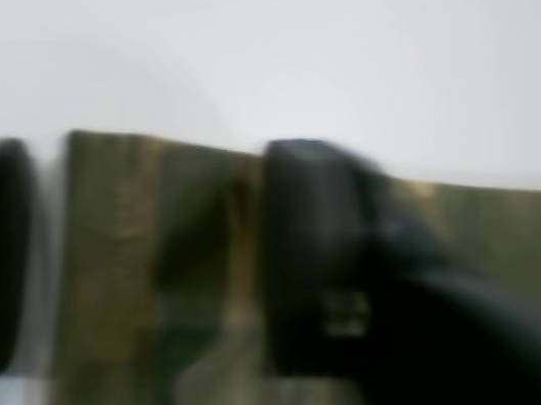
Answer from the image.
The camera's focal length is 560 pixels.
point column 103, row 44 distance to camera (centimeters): 10.9
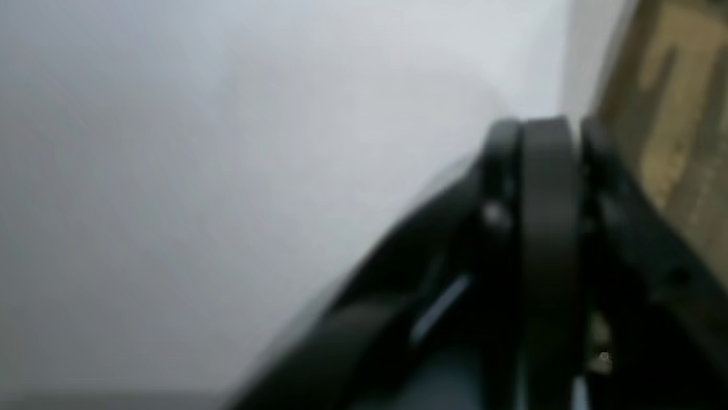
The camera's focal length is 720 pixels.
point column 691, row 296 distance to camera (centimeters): 7.4
